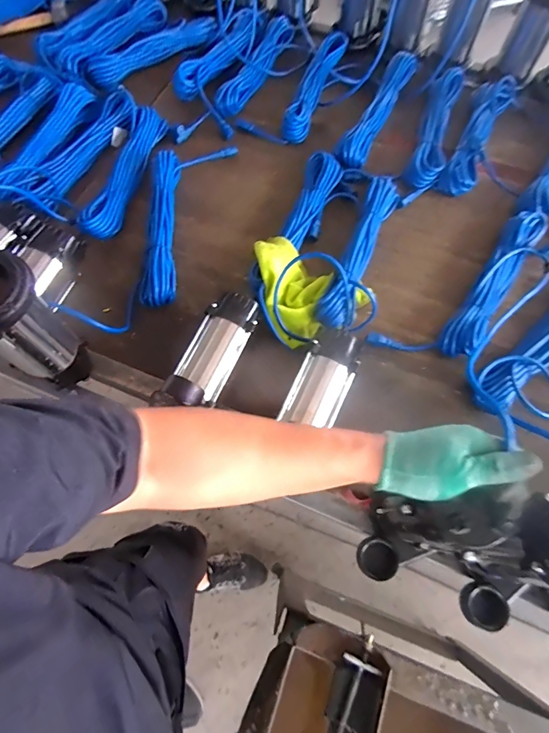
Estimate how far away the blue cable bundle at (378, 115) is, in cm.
88.2
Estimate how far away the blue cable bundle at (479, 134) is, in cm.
87.3
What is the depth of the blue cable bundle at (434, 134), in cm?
87.0
